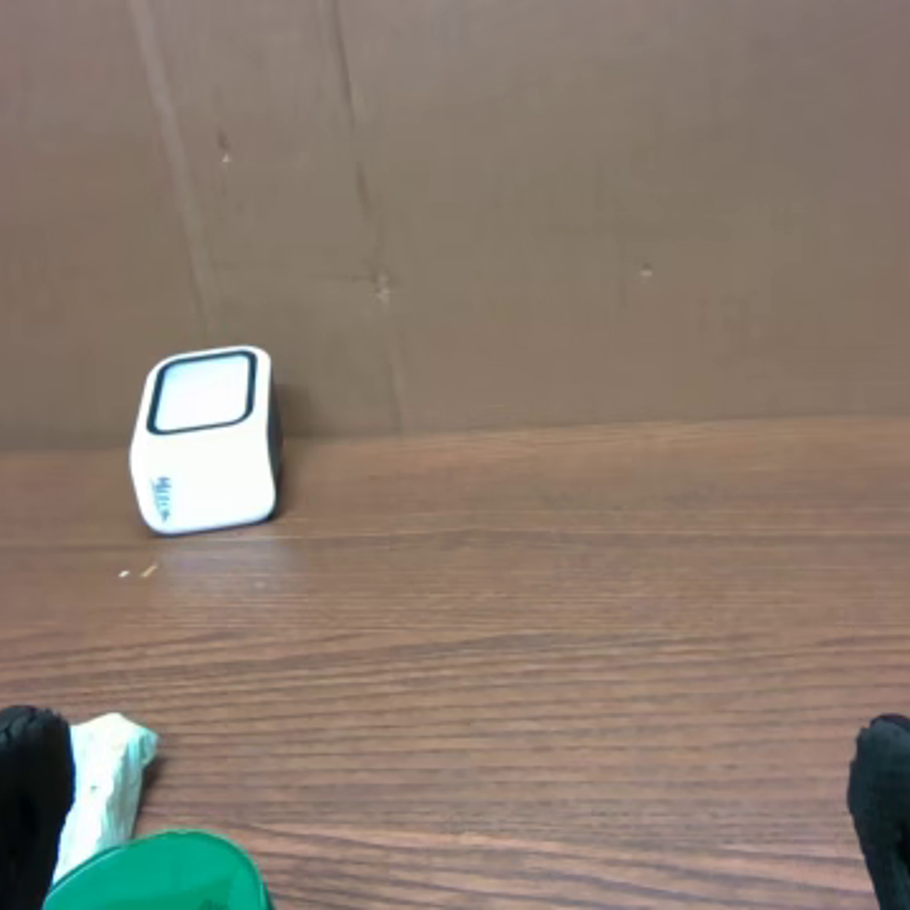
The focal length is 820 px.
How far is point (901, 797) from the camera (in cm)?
8.4
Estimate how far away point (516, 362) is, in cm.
62.1
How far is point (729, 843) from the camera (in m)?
0.29
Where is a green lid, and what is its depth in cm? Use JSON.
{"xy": [180, 870], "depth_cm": 20.4}
